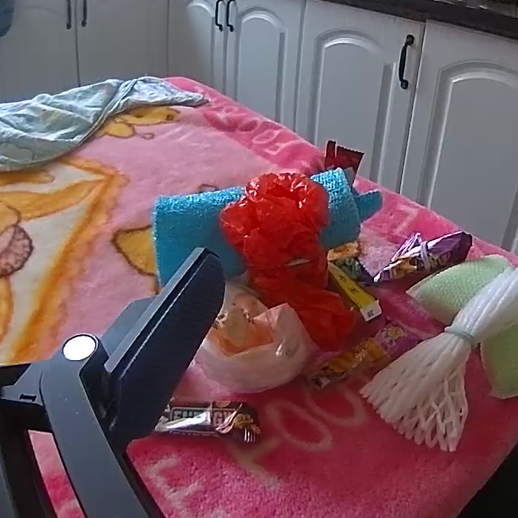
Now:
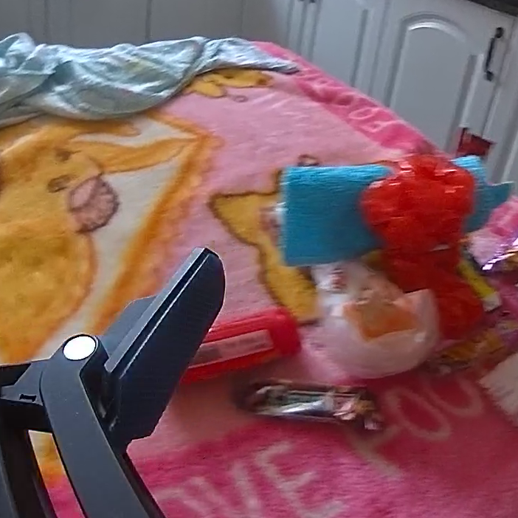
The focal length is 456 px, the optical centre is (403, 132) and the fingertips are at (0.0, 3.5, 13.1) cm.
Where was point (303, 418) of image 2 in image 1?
[186, 433]
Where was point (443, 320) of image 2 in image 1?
[311, 332]
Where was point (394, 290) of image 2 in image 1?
[259, 306]
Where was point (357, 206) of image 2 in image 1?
[219, 228]
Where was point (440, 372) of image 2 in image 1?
[319, 383]
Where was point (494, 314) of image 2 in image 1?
[376, 323]
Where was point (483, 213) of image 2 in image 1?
[347, 223]
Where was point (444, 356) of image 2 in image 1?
[324, 368]
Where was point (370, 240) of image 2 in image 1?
[238, 260]
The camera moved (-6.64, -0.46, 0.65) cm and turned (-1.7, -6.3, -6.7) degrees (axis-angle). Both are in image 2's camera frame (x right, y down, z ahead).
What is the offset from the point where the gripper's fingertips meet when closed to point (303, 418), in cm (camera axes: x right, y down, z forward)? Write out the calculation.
In image 1: (186, 433)
Lens distortion: too large to triangulate
Estimated depth ≈ 21.0 cm
Right of the camera ≈ -5.5 cm
Down from the camera ≈ 15.7 cm
Offset = (right, down, depth) − fingertips = (-5.5, 15.7, 21.0) − (0.0, 3.5, 13.1) = (-5.5, 12.2, 7.9) cm
If I closed now, would that point be between the fingertips? no
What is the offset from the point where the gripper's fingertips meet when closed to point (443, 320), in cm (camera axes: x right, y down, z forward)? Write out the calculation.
In image 1: (311, 332)
Lens distortion: too large to triangulate
Estimated depth ≈ 26.2 cm
Right of the camera ≈ 2.5 cm
Down from the camera ≈ 11.6 cm
Offset = (right, down, depth) − fingertips = (2.5, 11.6, 26.2) − (0.0, 3.5, 13.1) = (2.5, 8.1, 13.1) cm
If I closed now, would that point be between the fingertips? no
